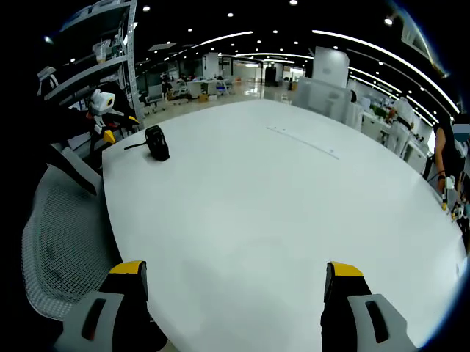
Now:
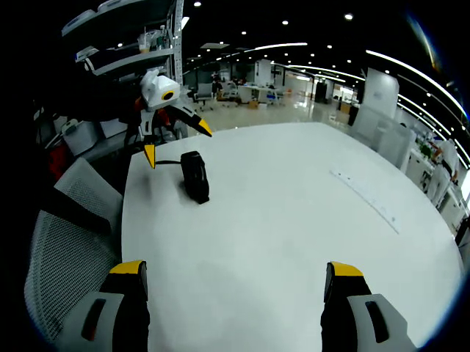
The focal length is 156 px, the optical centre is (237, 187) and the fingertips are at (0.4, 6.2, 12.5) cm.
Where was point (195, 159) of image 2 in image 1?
[156, 130]
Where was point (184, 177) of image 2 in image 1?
[150, 149]
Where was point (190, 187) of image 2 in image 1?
[155, 152]
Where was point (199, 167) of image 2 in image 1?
[159, 134]
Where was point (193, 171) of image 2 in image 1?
[156, 137]
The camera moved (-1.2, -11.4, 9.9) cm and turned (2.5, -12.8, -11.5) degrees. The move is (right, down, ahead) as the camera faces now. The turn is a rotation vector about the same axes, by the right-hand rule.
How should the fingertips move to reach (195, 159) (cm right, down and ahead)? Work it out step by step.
Same point in image 1: (156, 130)
Lens distortion: too large to triangulate
Depth ≈ 31.4 cm
Right of the camera ≈ -8.8 cm
Down from the camera ≈ -5.9 cm
Offset = (right, down, depth) − fingertips = (-8.8, -5.9, 31.4) − (0.4, 6.2, 12.5) = (-9.2, -12.1, 18.9) cm
Is that point where the fingertips would close? no
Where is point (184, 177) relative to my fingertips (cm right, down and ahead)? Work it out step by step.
Same point in image 1: (150, 149)
Lens distortion: too large to triangulate
Depth ≈ 33.3 cm
Right of the camera ≈ -11.8 cm
Down from the camera ≈ -2.4 cm
Offset = (right, down, depth) − fingertips = (-11.8, -2.4, 33.3) − (0.4, 6.2, 12.5) = (-12.2, -8.6, 20.8) cm
Is that point where the fingertips would close? no
